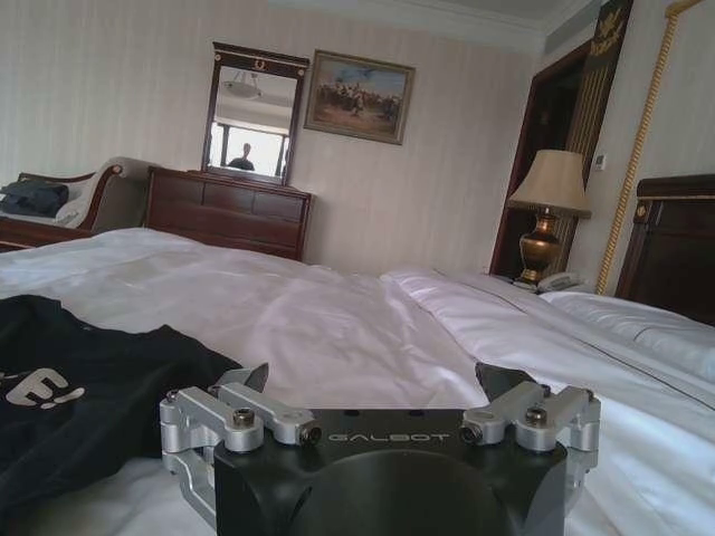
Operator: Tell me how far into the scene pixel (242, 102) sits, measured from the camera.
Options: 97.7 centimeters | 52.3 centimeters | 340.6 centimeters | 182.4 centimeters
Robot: 340.6 centimeters
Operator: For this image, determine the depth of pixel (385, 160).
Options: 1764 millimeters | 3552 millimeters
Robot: 3552 millimeters
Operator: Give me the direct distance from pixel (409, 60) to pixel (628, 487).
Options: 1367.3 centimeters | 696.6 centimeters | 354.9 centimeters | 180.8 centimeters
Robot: 354.9 centimeters
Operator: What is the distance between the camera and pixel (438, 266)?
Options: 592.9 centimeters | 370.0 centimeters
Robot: 370.0 centimeters
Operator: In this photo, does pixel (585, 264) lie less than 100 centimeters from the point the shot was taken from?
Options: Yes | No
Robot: No
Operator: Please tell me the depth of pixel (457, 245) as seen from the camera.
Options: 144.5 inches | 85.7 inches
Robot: 144.5 inches
